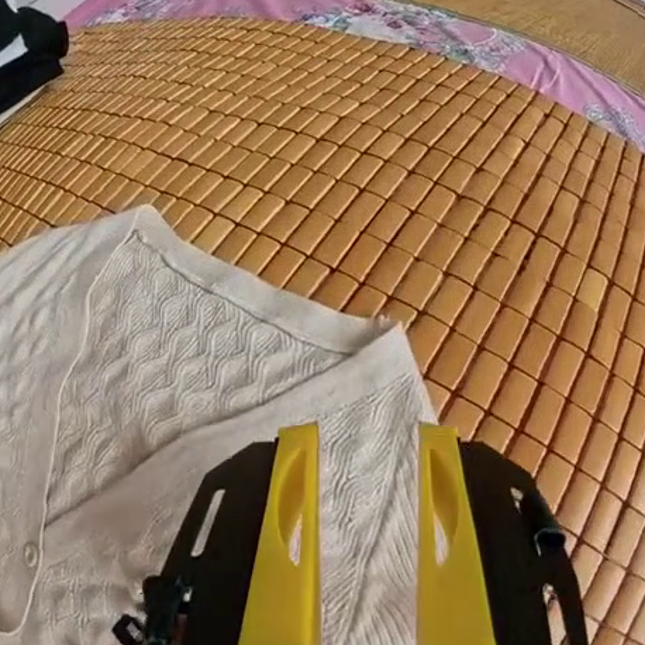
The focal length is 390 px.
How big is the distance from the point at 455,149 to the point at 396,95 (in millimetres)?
104

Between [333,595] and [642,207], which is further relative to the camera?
[642,207]

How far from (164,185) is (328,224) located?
15.9 cm

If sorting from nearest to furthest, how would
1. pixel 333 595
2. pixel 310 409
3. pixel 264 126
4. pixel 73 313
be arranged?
1. pixel 333 595
2. pixel 310 409
3. pixel 73 313
4. pixel 264 126

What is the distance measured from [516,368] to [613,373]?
0.249 feet

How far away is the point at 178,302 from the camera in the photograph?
27.0cm

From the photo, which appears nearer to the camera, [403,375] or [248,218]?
[403,375]

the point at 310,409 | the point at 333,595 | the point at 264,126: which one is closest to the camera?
the point at 333,595

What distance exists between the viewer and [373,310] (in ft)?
0.844

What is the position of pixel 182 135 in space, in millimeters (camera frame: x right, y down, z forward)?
(-139, -189, 372)

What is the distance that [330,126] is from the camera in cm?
35.4

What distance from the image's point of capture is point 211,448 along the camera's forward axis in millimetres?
218

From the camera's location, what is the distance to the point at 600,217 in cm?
28.9

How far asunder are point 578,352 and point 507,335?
0.052 meters

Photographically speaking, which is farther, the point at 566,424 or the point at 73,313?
the point at 73,313

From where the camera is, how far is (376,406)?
0.719 ft

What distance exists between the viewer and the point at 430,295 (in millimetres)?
261

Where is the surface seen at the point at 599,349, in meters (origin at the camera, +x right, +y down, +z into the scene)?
(0.189, 0.009, 0.230)

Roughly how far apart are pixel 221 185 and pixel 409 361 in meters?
0.218

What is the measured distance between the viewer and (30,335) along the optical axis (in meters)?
0.272

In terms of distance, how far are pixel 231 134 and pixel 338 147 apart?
0.343 ft

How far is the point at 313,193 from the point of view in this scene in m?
0.312

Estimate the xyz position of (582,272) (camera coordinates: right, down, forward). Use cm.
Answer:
(19.3, -4.8, 26.1)
